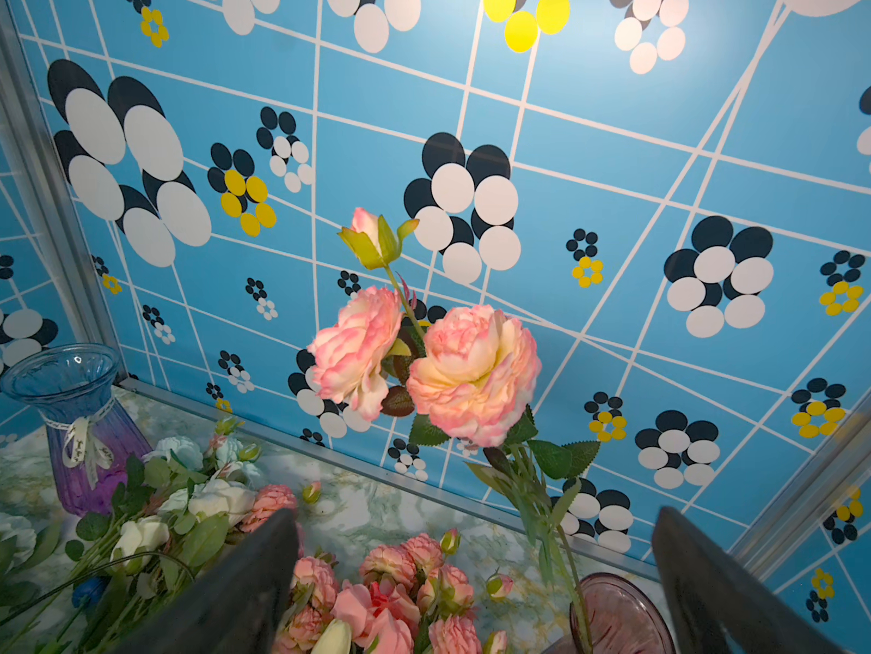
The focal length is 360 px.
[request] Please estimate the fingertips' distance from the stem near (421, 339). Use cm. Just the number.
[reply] 13.7
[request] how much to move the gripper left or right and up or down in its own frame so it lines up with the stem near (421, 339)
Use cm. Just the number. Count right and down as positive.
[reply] (-2.8, 2.2)
